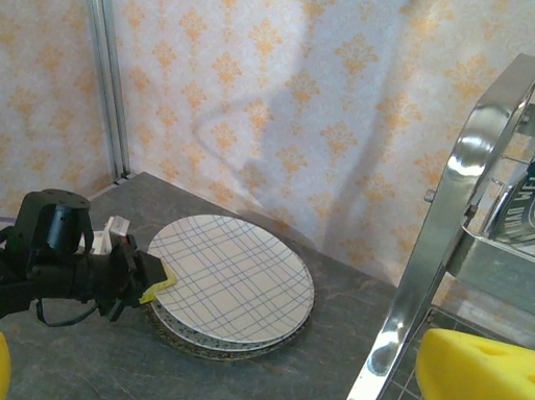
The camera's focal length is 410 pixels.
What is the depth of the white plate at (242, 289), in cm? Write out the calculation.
Physical size ~ 27.4 cm
Edge pixels: (153, 241), (306, 318)
Size in the image = sqrt((306 - 153)**2 + (318 - 241)**2) = 171 px
Distance from the camera = focal length * physical size / size in the image = 410 * 27.4 / 171 = 65.7 cm
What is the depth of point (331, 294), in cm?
64.8
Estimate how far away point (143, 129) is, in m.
0.89
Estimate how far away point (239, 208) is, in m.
0.81
